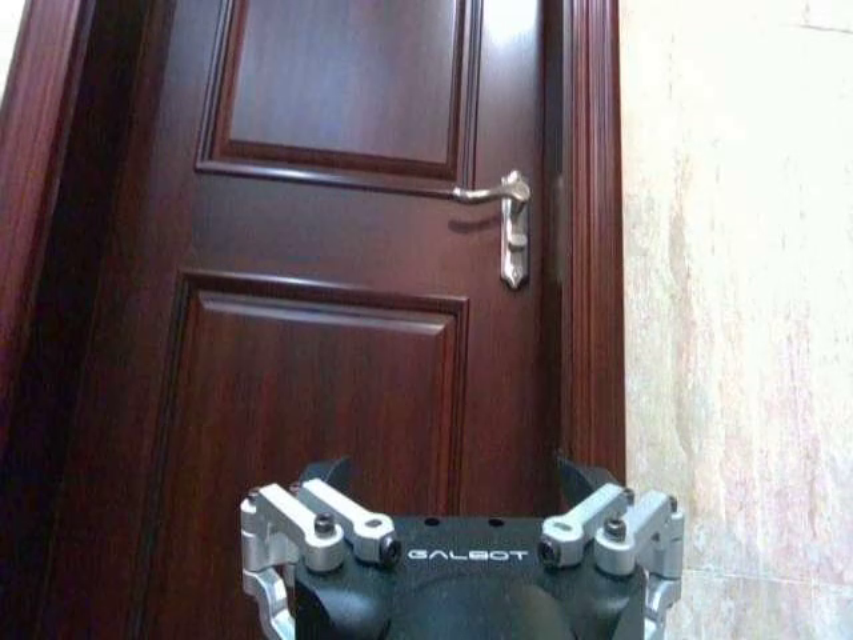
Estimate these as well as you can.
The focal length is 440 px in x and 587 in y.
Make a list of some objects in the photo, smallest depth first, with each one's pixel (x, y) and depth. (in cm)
1. dark red wooden door: [325, 240], 68.6 cm
2. silver metal door handle: [513, 191], 69.3 cm

